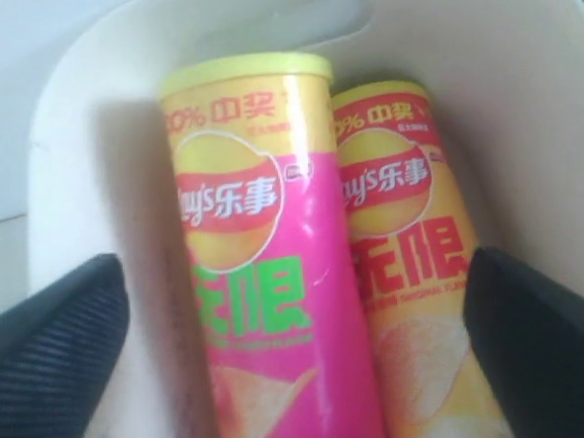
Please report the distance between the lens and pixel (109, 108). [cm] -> I'd estimate 20.3 cm.
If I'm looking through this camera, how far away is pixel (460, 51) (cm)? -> 19.5 cm from the camera.
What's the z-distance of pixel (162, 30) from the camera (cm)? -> It's about 20.0 cm away.
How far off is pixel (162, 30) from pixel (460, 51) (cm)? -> ~12.3 cm
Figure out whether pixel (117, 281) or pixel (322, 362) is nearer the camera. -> Pixel (117, 281) is closer to the camera.
